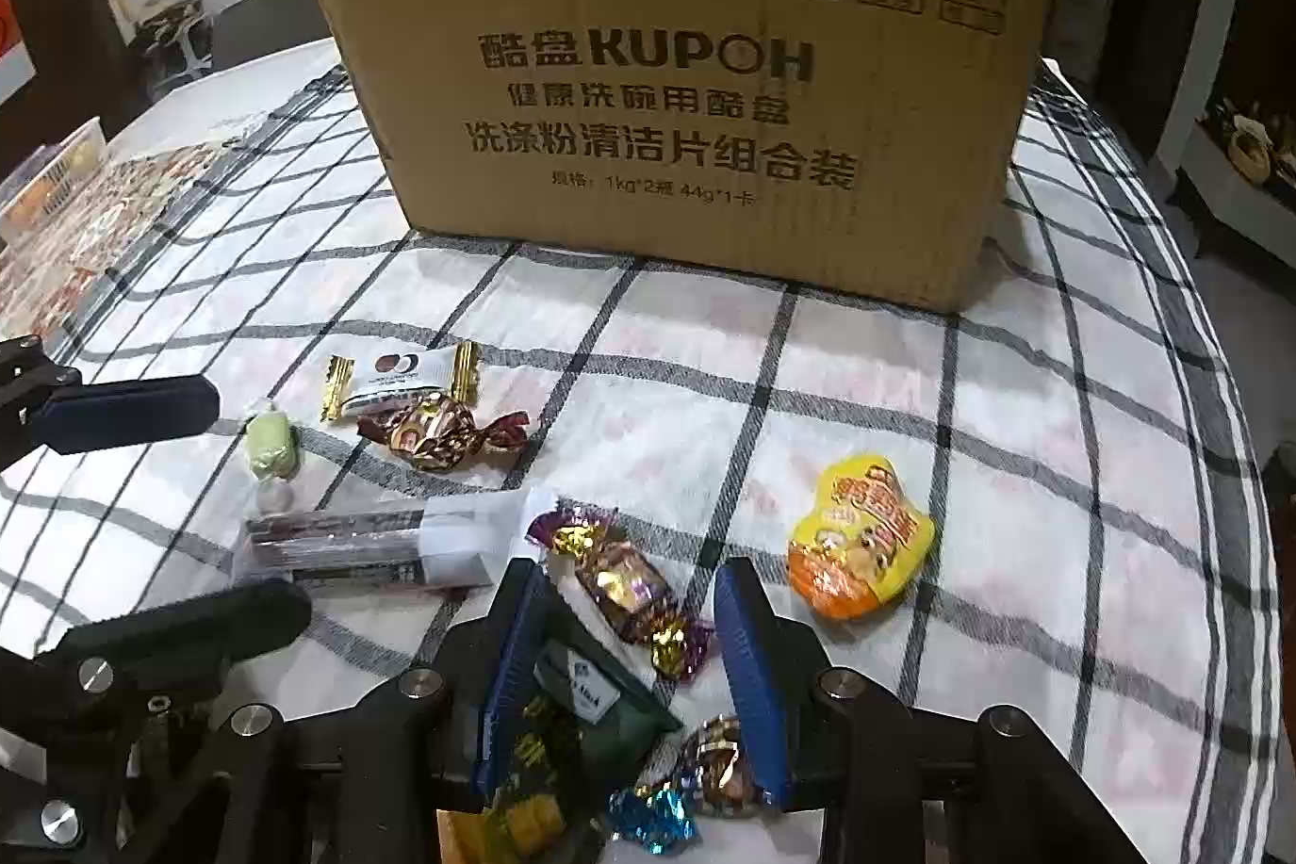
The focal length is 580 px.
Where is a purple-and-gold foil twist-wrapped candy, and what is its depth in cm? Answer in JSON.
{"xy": [638, 604], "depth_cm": 12.9}
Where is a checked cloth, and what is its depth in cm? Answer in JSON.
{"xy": [1068, 430], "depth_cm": 15.6}
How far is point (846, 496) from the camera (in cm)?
13.7
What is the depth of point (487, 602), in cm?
14.8
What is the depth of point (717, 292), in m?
0.21
